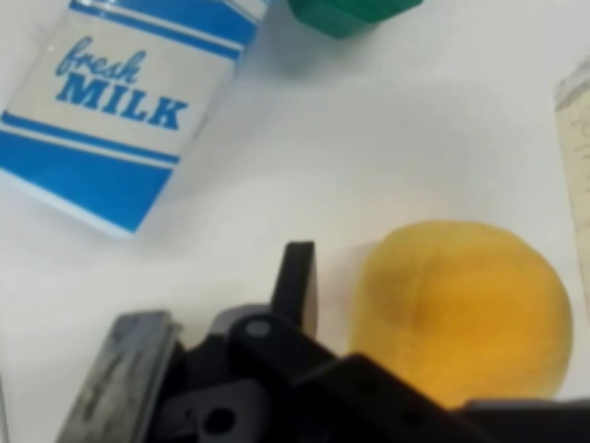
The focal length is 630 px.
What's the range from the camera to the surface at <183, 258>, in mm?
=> 213 millimetres.
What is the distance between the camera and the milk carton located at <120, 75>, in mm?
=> 154 millimetres.
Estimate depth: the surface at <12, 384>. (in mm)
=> 211 millimetres.
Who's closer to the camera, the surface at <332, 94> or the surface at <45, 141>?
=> The surface at <45, 141>.
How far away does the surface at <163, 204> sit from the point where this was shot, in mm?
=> 209 millimetres.
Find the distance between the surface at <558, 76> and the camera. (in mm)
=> 220 millimetres.
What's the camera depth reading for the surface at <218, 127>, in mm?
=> 206 millimetres.
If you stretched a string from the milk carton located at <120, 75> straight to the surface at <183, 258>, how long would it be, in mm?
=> 75 millimetres.
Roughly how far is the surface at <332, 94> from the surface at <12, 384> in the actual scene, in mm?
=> 136 millimetres.
